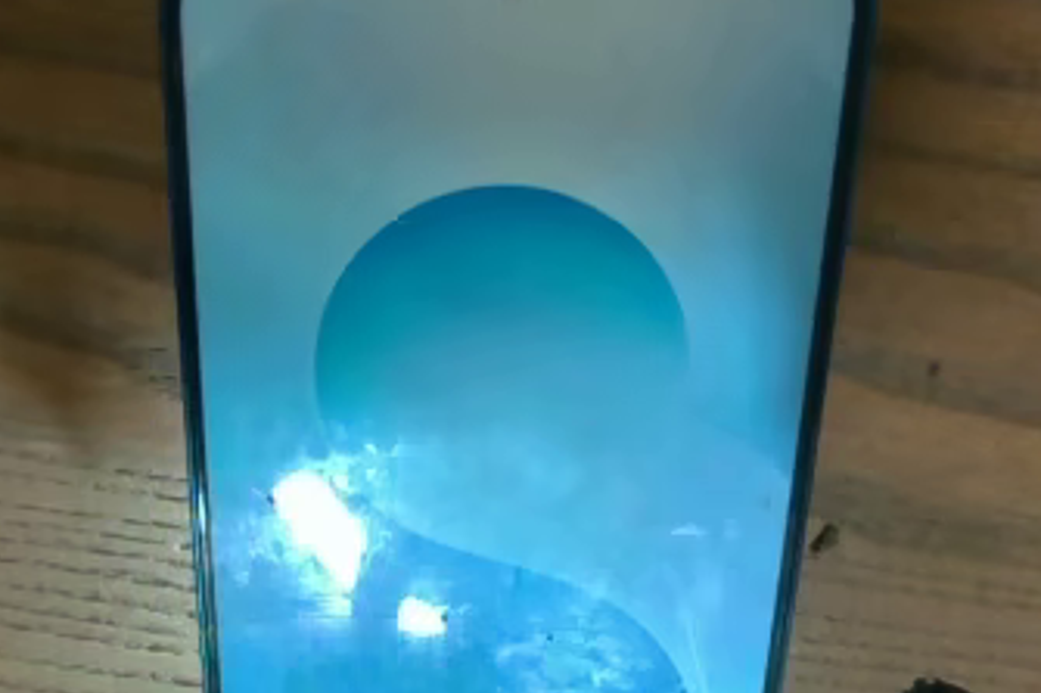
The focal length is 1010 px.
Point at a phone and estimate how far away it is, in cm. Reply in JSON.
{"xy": [517, 113], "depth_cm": 10.8}
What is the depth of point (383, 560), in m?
0.125
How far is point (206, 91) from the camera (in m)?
0.108
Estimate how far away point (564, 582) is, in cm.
12.5
